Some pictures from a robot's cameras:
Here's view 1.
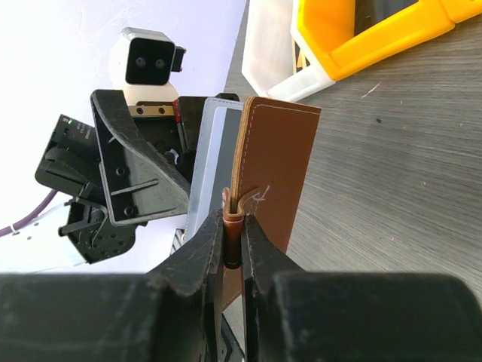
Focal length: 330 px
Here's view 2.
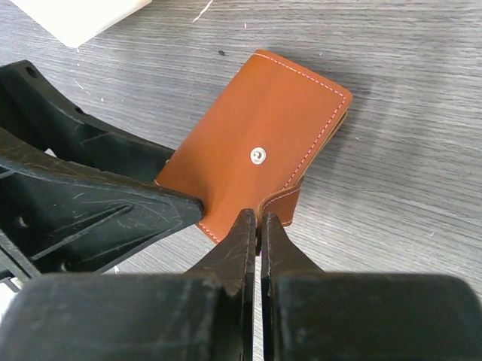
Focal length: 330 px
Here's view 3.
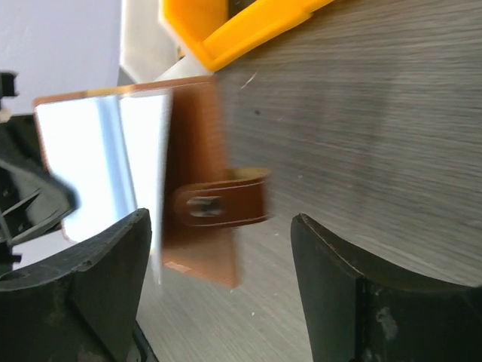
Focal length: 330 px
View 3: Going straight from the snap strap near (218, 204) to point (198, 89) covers 2.1 inches.
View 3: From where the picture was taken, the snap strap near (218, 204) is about 5.8 inches away.
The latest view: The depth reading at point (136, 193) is 7.1 inches.
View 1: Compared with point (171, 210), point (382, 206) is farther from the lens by 3.4 inches.
